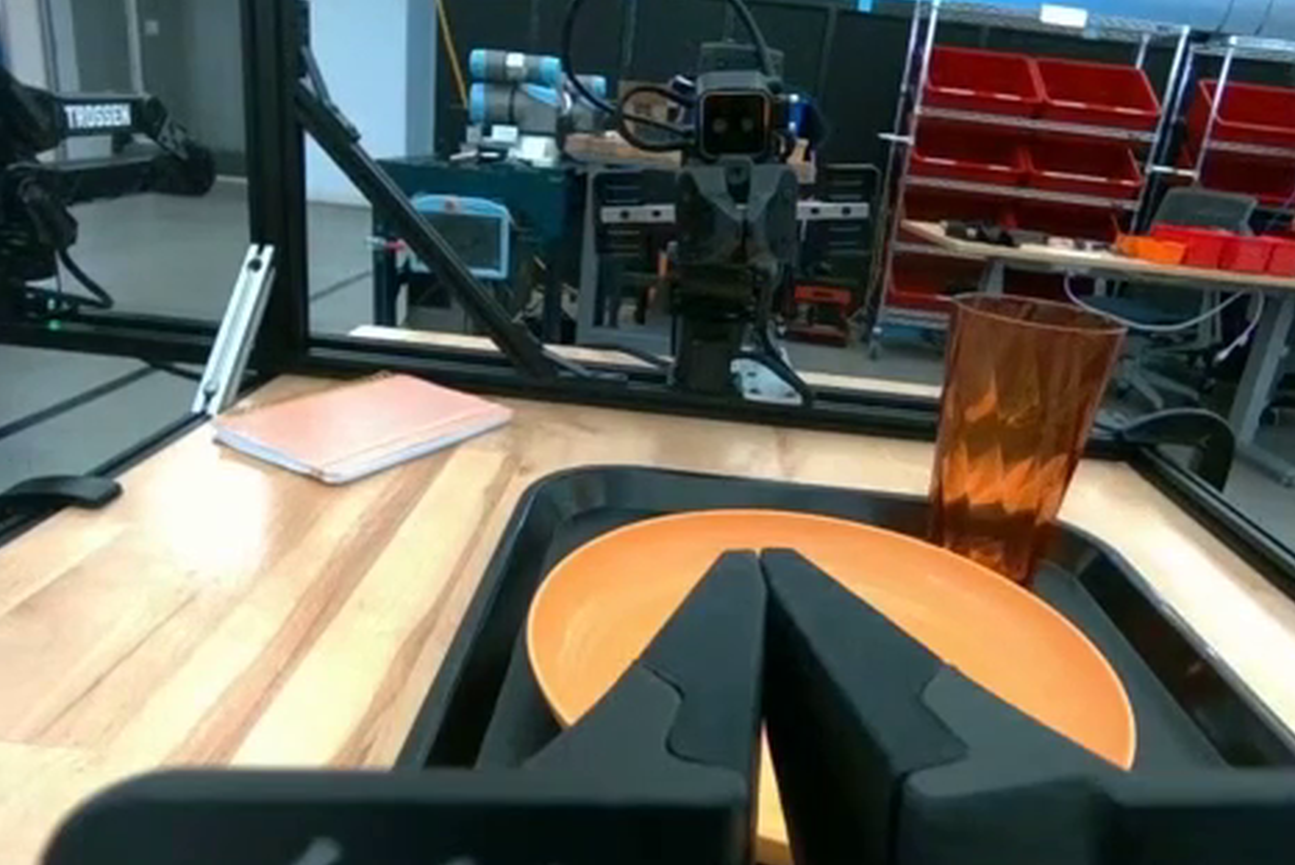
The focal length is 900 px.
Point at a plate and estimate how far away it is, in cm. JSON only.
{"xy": [985, 624], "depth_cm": 43.1}
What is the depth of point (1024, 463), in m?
0.473
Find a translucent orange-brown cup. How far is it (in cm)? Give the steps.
Position in the image: (1035, 346)
Opposite edges: (942, 403), (1077, 455)
Size in pixels = sqrt((1077 - 942)^2 + (455 - 403)^2) = 145 px
True size: about 7.4 cm
Depth = focal length * true size / size in pixels = 900 * 7.4 / 145 = 45.9 cm
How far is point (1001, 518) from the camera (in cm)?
48.8
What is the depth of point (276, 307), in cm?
72.7
